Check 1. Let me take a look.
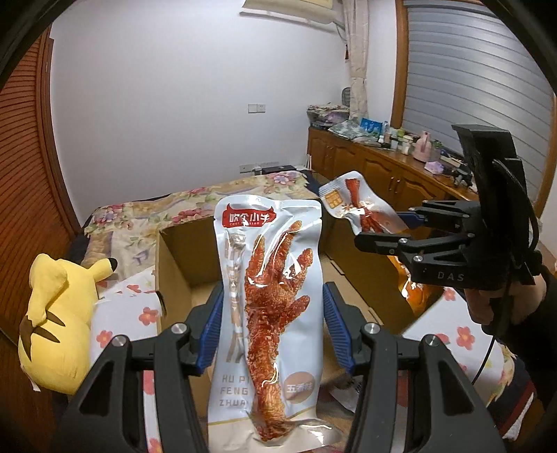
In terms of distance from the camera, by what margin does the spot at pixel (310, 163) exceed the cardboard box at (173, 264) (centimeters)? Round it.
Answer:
Approximately 192 centimetres.
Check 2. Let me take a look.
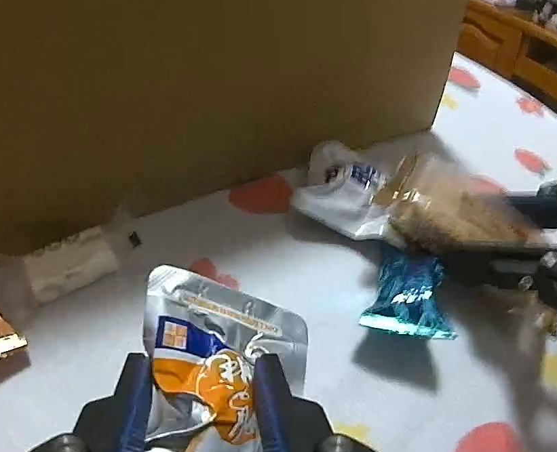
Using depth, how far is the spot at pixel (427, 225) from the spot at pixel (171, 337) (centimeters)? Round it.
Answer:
Approximately 11 centimetres.
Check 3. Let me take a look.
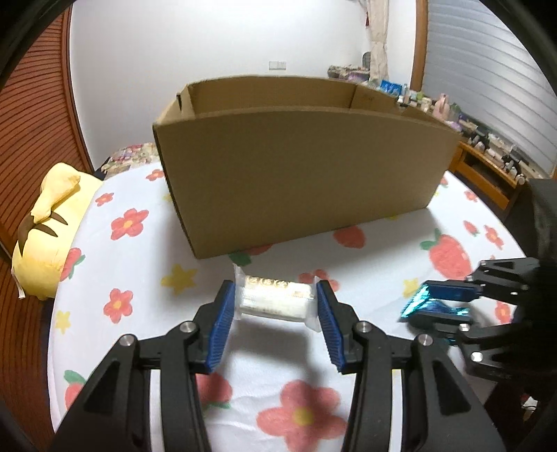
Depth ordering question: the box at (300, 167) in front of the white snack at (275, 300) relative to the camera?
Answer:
No.
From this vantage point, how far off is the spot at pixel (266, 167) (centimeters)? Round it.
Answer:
Approximately 13 centimetres.
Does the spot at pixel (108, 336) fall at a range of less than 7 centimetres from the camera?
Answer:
No.
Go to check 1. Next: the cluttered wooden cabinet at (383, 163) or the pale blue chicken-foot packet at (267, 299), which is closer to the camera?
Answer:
The pale blue chicken-foot packet.
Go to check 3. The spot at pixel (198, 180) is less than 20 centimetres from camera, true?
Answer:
Yes.
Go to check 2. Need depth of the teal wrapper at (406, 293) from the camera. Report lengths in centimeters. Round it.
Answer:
Approximately 16 centimetres.
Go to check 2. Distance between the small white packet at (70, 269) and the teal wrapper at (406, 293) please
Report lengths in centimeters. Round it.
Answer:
Approximately 14 centimetres.
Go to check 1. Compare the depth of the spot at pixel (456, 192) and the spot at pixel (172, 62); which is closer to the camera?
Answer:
The spot at pixel (456, 192).
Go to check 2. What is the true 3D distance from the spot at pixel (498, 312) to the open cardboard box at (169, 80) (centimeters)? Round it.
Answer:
Approximately 18 centimetres.
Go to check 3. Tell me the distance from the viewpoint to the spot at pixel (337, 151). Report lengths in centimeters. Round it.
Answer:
Approximately 14 centimetres.
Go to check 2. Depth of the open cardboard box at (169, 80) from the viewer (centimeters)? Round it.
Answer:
Approximately 15 centimetres.
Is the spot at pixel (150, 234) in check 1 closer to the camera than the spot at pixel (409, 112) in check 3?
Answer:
No.
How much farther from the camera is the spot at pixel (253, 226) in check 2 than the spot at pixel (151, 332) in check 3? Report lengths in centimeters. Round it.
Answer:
7 centimetres.
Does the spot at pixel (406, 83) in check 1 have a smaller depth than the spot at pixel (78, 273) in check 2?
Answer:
No.
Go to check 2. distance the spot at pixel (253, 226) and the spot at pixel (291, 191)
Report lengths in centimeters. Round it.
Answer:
Approximately 3 centimetres.
